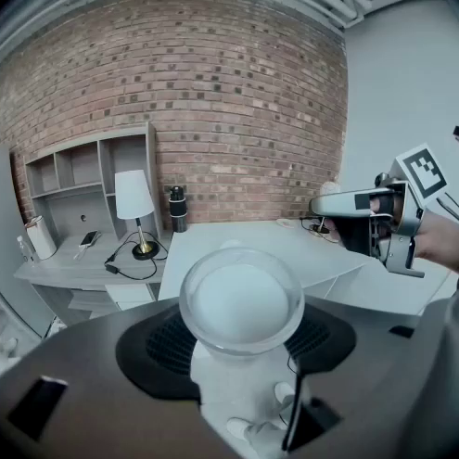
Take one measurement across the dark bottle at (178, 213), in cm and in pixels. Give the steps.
True size ≈ 25.3 cm
Opposite edges: (178, 185), (178, 232)
Apparent size = 232 − 185 = 47 px
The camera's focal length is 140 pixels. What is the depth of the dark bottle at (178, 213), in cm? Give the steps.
Distance = focal length × true size ÷ apparent size = 140 × 25.3 ÷ 47 = 75.4 cm
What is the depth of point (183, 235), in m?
0.737
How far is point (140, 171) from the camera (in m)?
0.475
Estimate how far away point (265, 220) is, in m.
1.025
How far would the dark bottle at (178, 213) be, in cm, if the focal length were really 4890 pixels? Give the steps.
Distance = focal length × true size ÷ apparent size = 4890 × 25.3 ÷ 47 = 2632.3 cm
